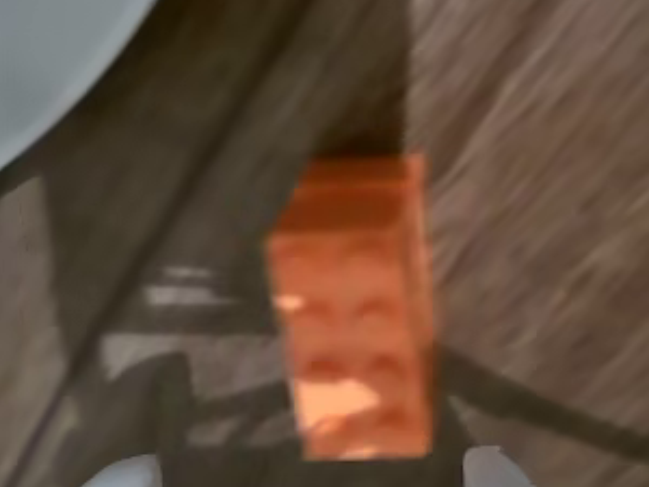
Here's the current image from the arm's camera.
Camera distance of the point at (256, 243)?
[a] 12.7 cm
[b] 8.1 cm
a
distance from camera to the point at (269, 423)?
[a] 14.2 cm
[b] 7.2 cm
a
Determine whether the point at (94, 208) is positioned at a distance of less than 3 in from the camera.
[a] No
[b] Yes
a
